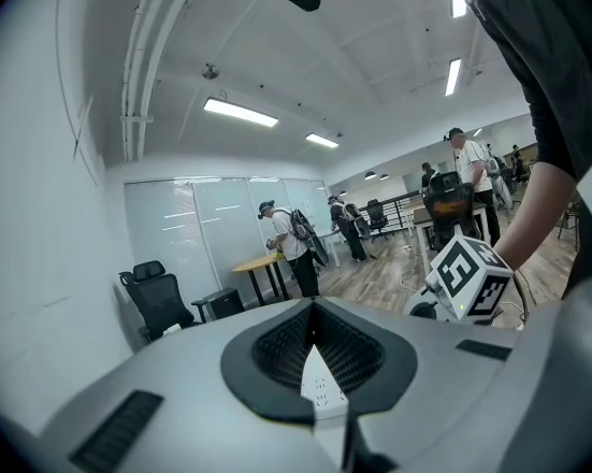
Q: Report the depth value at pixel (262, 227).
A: 3.540 m
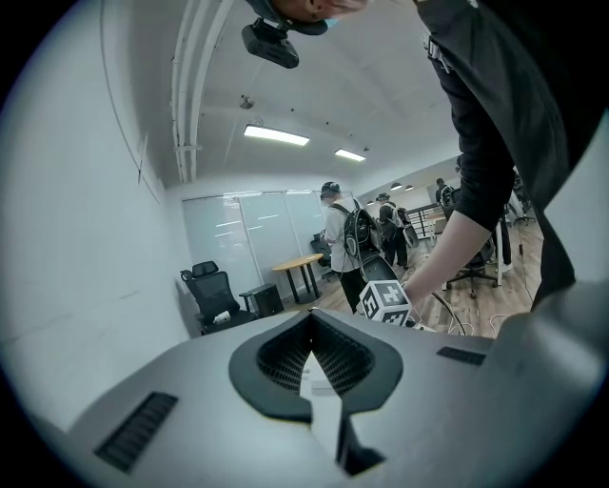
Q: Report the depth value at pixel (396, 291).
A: 0.231 m
